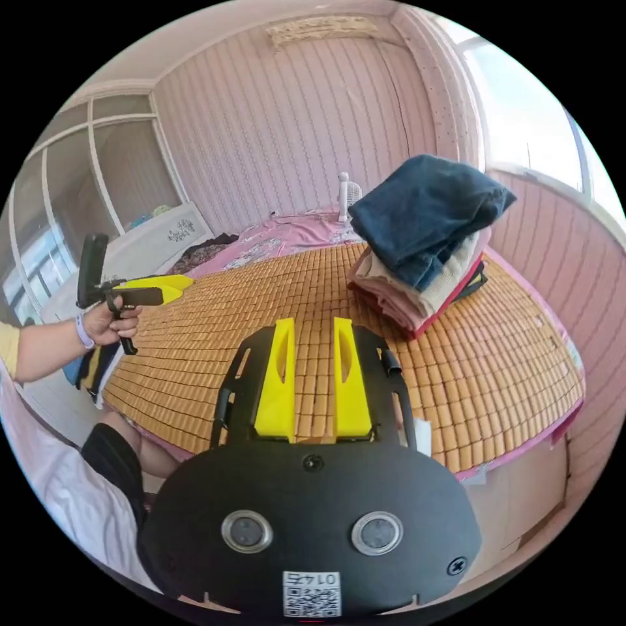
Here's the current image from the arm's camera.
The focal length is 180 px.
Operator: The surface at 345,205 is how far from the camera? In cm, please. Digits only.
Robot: 96.7
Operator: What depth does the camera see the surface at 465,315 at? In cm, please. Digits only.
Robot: 36.0
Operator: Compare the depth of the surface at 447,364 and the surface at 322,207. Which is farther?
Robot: surface at 322,207
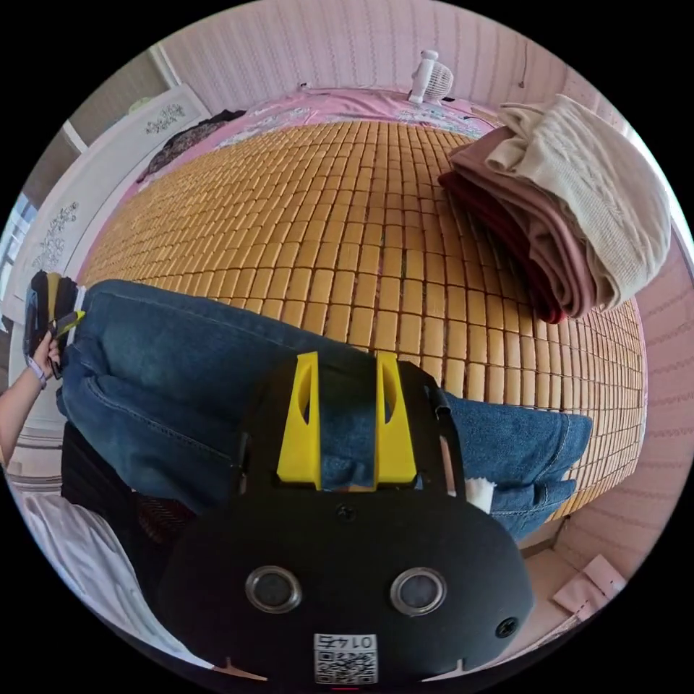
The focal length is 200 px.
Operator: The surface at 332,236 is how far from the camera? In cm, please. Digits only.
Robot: 21.6
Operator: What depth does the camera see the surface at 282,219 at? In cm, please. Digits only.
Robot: 23.2
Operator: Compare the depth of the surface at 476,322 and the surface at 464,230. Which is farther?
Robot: surface at 464,230
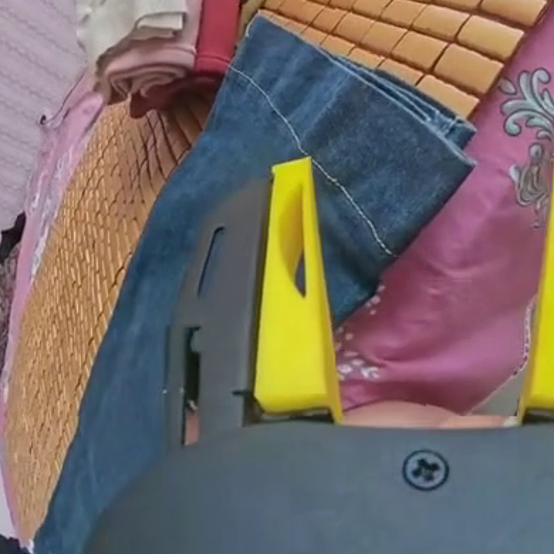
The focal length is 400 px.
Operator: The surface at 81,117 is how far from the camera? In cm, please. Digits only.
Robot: 108.1
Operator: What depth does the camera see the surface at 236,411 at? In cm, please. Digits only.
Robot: 7.2
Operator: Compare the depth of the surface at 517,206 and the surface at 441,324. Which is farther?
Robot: surface at 441,324
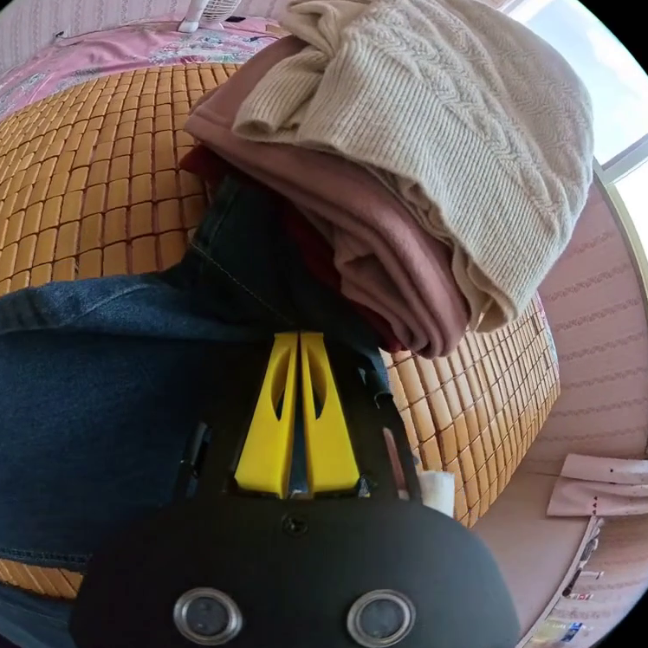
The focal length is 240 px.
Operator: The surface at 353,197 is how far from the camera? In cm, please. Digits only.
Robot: 9.0
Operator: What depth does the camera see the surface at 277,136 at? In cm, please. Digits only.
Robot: 8.9
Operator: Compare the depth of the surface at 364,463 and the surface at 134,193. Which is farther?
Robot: surface at 134,193
